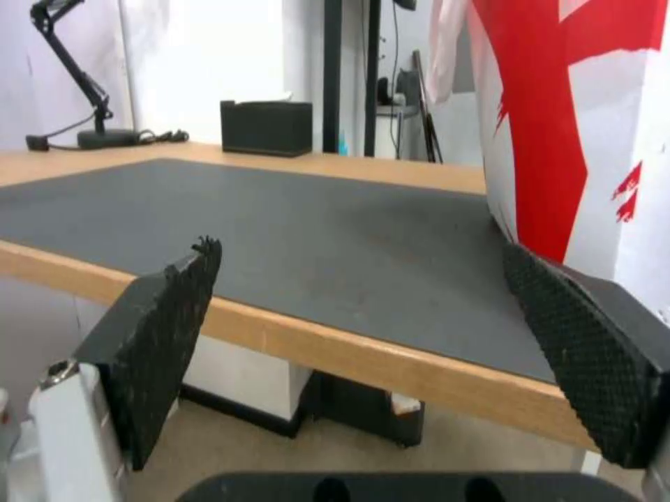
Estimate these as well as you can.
In this image, the depth of the tabletop near [360, 247] is roughly 0.35 meters.
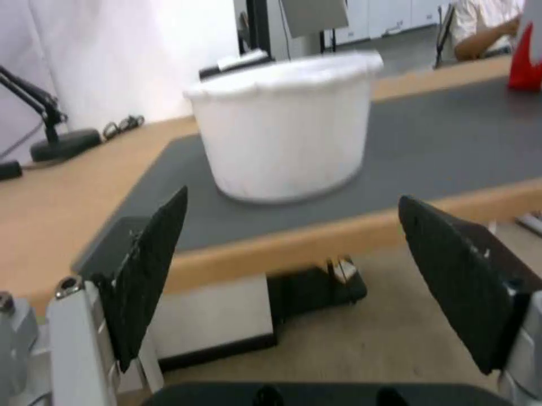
In this image, the depth of pixel [346, 376] is roughly 1.04 meters.
